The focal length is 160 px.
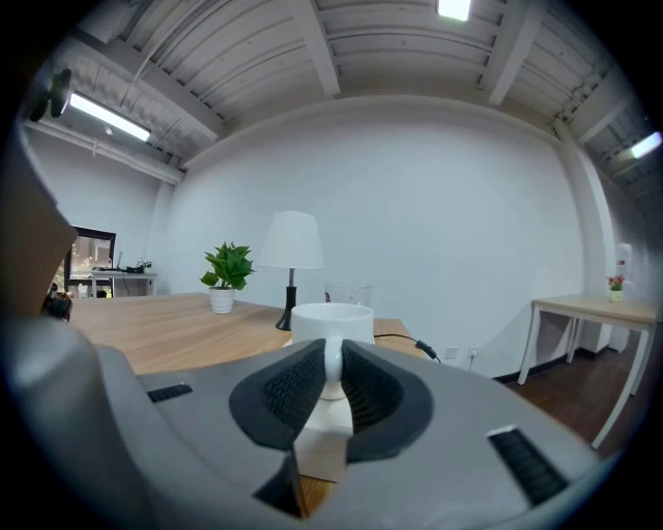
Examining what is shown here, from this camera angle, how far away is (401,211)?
3.306 feet

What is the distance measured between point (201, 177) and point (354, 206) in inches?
92.54

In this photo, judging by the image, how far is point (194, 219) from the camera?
1.693 metres

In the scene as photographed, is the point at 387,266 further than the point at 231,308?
Yes

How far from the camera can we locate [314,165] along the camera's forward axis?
4.006ft

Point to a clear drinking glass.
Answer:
(348, 294)

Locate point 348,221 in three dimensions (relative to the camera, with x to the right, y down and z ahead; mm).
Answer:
(128, -300, 1108)

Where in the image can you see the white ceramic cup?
(332, 320)

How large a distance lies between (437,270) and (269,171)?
5.502 ft

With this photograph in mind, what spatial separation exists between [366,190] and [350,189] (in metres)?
0.118

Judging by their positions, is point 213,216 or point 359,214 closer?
point 359,214

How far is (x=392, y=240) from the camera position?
3.335 ft

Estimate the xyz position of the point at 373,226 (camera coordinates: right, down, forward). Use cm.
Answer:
(29.7, -25.2, 105.6)

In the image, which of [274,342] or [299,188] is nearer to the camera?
[274,342]

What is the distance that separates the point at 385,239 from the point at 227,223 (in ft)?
5.149

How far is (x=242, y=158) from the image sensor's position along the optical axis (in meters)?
1.497

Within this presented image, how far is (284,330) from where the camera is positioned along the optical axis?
46.1cm

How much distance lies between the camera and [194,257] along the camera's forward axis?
1.627 meters

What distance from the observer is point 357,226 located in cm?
108.7
